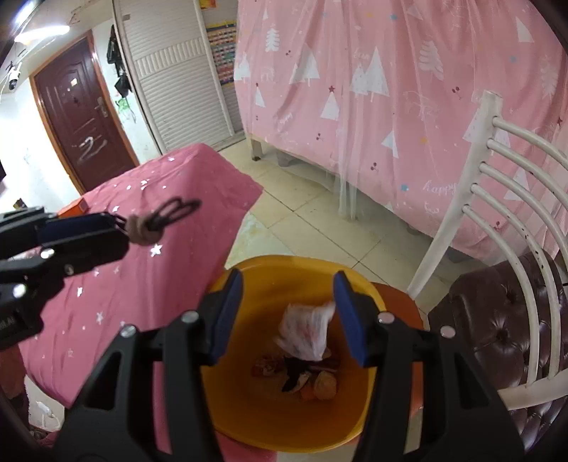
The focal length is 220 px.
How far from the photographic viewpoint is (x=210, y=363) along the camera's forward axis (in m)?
0.061

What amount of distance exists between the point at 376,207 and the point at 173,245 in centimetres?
113.9

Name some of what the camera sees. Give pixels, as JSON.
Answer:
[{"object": "white chair", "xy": [515, 213]}, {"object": "yellow bin", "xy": [249, 419]}, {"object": "white printed wrapper", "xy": [305, 331]}, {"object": "cable", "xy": [156, 220]}]

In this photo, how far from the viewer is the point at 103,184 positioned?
31.9 cm

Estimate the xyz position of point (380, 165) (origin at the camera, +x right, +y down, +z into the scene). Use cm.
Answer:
(38.2, -24.2, 82.9)

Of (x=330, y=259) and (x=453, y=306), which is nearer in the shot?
(x=453, y=306)

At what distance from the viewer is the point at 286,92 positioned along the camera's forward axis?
1073mm

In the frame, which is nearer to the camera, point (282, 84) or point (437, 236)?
point (437, 236)

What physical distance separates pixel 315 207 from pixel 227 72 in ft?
5.391

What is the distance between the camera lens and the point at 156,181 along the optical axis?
0.859 feet

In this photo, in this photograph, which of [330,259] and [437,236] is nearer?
[437,236]

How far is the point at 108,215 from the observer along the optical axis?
0.101 m

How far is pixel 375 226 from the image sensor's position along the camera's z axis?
110.0 cm

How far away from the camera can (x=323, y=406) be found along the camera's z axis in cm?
27.5

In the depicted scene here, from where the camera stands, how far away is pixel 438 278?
2.703 ft

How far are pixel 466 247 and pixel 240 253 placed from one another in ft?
3.471

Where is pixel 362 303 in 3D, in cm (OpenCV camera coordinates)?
(3.2, 3.5, 8.7)

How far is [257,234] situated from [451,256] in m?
1.037
